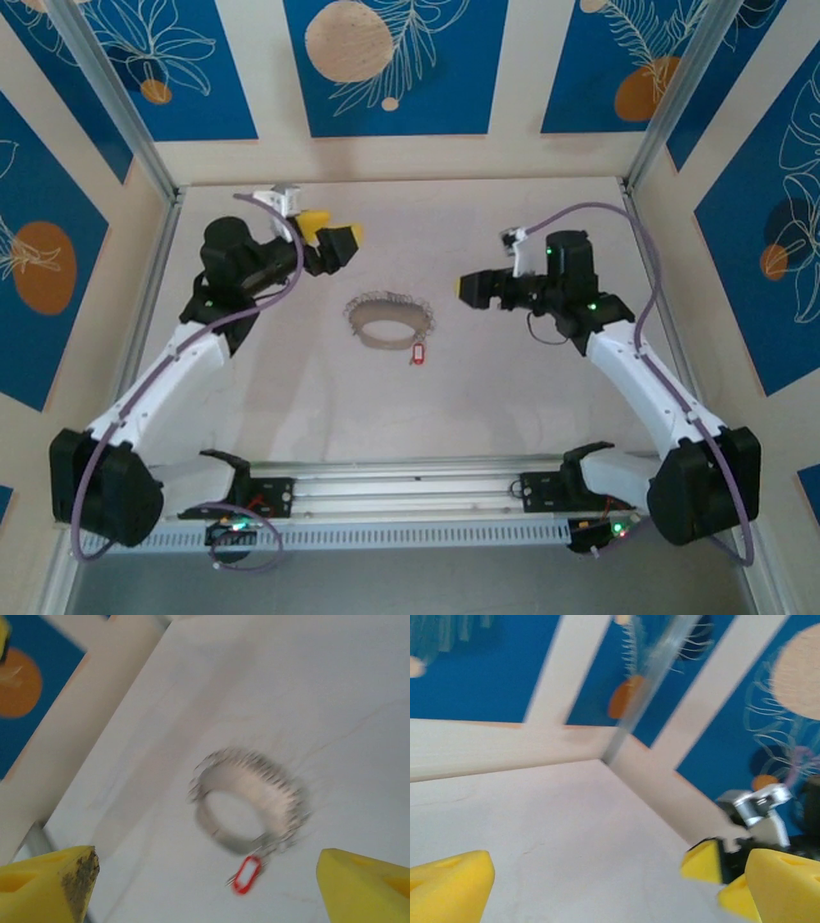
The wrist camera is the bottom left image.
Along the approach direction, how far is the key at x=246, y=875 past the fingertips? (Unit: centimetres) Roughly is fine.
approximately 14 centimetres

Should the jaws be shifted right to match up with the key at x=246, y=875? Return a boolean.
true

